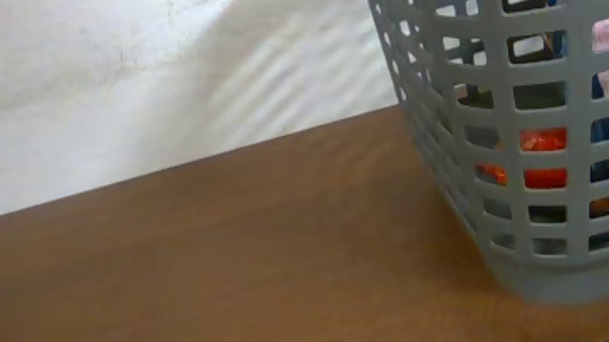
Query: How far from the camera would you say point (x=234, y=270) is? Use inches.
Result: Maybe 16.9 inches.
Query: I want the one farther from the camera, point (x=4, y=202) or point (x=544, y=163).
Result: Point (x=4, y=202).
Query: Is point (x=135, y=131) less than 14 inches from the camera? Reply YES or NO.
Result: NO.
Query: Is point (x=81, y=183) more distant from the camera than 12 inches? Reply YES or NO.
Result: YES.
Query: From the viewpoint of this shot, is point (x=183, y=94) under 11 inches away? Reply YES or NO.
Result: NO.
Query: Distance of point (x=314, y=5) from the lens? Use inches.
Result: Its depth is about 22.2 inches.
